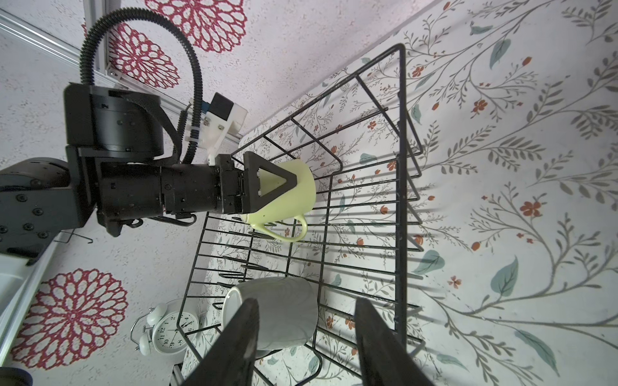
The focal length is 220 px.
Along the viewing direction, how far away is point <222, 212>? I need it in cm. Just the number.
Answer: 23
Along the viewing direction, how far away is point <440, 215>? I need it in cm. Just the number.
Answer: 24
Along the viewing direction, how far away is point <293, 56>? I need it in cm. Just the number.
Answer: 50
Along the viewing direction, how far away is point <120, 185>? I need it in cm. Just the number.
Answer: 19
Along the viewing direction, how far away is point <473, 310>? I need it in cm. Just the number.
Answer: 19
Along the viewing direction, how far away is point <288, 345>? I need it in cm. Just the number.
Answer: 27
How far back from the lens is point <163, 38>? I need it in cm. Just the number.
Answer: 51
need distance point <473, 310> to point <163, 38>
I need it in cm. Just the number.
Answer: 73
